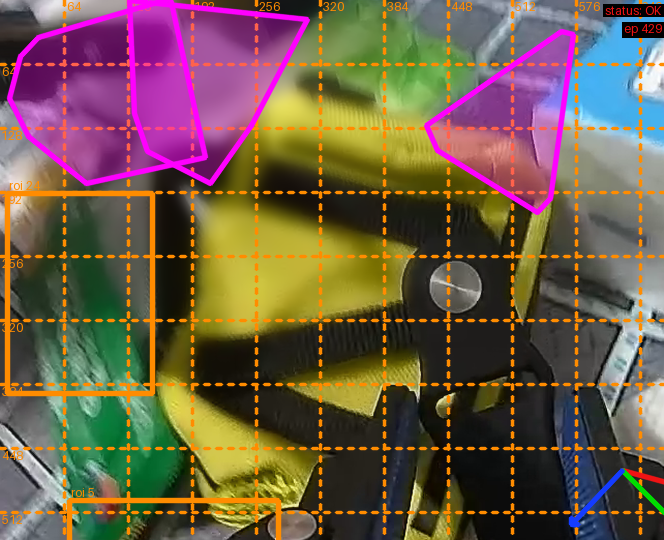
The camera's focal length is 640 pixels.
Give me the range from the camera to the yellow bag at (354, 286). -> About 14.0 centimeters.
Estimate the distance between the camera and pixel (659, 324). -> About 13.8 centimeters.
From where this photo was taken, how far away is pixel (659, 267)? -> About 12.8 centimeters.
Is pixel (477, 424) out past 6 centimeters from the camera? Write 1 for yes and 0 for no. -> 1
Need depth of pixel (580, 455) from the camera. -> About 9.3 centimeters.
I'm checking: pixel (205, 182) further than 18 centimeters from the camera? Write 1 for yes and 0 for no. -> 0
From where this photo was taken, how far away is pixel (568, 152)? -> About 12.2 centimeters.
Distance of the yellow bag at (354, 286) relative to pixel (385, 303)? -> About 0.8 centimeters.
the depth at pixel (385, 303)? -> About 13.6 centimeters.
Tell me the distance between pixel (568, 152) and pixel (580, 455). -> About 6.2 centimeters.
